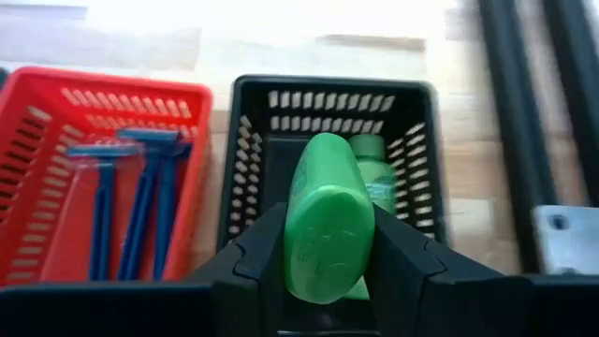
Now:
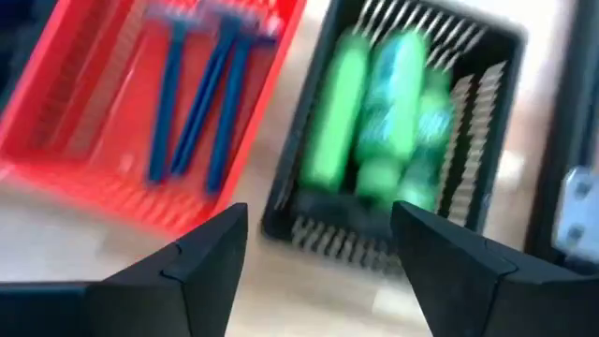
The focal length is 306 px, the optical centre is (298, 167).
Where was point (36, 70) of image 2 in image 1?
out of view
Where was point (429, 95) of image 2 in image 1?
[366, 160]
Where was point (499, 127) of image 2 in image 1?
[438, 178]
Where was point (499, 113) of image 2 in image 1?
[433, 164]
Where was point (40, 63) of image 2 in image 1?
out of view
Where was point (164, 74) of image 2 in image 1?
[95, 207]
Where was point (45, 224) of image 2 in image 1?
out of view
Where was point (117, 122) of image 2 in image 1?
[52, 269]
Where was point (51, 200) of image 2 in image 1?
out of view
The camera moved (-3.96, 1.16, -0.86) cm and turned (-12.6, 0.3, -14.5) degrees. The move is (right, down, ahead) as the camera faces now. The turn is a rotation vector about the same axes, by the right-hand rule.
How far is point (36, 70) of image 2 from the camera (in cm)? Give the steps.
In image 1: out of view, so can't triangulate
Depth by eye ≈ 14.8 cm
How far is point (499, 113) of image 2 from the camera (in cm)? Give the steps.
In image 1: (433, 164)
Lens distortion: small
With the camera's turn undone = (433, 164) rotated by (12.6, -0.3, 14.5) degrees = (438, 131)
Parallax in x = 438 - 499 = -61 px
Pixels from centre = 438 - 298 = 140 px
Depth = (focal length × move right - pixels from centre × move ahead) / parallax = (306 × (-3.96) - 140 × (-0.86)) / (-61) = (-1211.76 - (-120.4)) / (-61) = -1091.36 / (-61) = 17.9 cm
